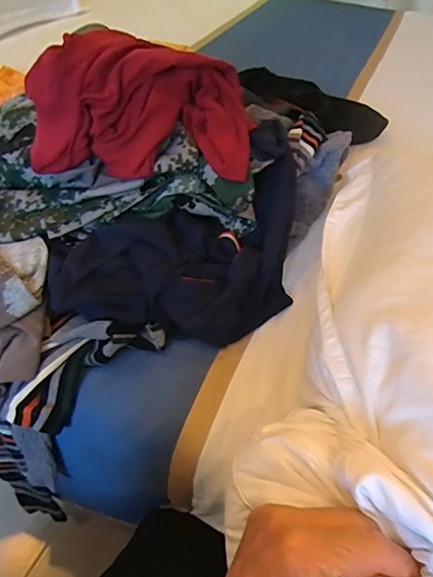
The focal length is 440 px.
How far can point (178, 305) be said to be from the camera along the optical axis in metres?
0.522

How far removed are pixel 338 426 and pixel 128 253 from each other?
12.66 inches

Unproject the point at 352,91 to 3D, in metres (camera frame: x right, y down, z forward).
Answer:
(0.324, -0.470, 1.066)

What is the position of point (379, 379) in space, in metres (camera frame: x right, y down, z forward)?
(0.116, 0.065, 0.317)

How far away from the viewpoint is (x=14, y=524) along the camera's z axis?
92.5cm

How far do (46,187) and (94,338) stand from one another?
0.231 m

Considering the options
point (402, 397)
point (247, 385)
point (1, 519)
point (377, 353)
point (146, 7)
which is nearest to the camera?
point (402, 397)

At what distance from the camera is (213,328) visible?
1.747 feet

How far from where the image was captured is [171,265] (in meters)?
0.520

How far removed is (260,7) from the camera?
4.984 ft

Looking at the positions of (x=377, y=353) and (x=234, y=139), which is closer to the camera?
(x=377, y=353)

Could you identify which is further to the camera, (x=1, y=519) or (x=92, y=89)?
(x=1, y=519)

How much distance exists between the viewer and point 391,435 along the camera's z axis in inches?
11.39

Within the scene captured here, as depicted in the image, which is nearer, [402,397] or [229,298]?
[402,397]

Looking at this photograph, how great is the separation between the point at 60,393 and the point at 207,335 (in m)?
0.182

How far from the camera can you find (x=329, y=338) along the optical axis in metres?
0.368

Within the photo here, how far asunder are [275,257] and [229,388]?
0.612 ft

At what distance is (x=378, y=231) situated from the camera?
1.519 feet

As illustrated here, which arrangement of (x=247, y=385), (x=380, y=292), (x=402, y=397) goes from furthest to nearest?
(x=247, y=385), (x=380, y=292), (x=402, y=397)

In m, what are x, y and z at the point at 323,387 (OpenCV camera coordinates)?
(0.086, 0.079, 0.356)

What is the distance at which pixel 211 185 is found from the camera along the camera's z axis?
558 millimetres

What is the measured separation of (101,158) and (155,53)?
0.138 metres

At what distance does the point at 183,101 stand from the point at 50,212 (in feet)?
0.726
